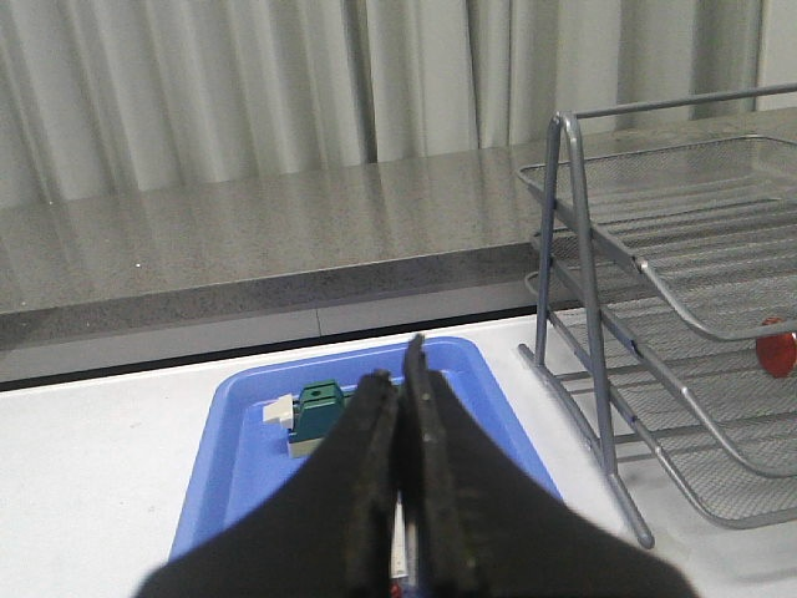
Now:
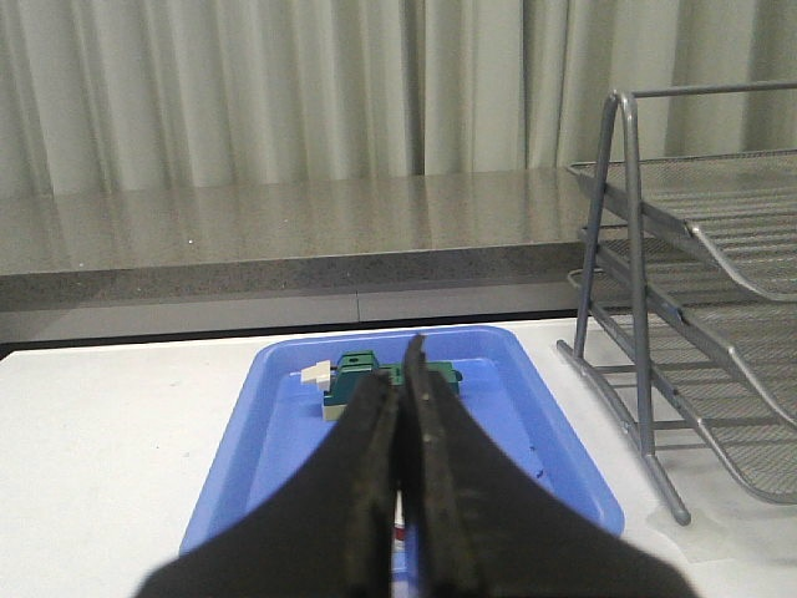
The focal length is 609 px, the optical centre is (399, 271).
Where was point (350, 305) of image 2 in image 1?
[310, 321]
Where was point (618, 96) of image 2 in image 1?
[561, 119]
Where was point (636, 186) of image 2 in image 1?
[585, 212]
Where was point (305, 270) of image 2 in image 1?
[261, 291]
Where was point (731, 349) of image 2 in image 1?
[684, 389]
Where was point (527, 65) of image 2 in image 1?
[473, 44]
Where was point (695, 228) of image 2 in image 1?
[643, 264]
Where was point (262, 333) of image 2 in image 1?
[222, 356]
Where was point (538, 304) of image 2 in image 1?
[498, 304]
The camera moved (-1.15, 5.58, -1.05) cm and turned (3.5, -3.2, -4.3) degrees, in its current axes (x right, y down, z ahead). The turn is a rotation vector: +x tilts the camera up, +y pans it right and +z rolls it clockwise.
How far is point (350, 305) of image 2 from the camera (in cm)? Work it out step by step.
In image 1: (310, 321)
Lens distortion: small
Corrected for the turn = (310, 321) rotated by (-3.5, 3.2, 4.3) degrees = (339, 353)
Disparity in y = 353 − 305 = 48 px
Pixels from centre = 353 − 271 = 82 px
Depth = (focal length × move down − pixels from centre × move ahead) ÷ disparity = (609 × 5.58 − 82 × (-1.05)) ÷ 48 = (3398.22 − (-86.1)) ÷ 48 = 3484.32 ÷ 48 = 72.6 cm
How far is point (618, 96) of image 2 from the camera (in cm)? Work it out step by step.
In image 1: (561, 119)
Lens distortion: small
Corrected for the turn = (561, 119) rotated by (-3.5, 3.2, 4.3) degrees = (605, 170)
Disparity in y = 170 − 96 = 74 px
Pixels from centre = 170 − 271 = -101 px
Depth = (focal length × move down − pixels from centre × move ahead) ÷ disparity = (609 × 5.58 − (-101) × (-1.05)) ÷ 74 = (3398.22 − 106.05) ÷ 74 = 3292.17 ÷ 74 = 44.5 cm
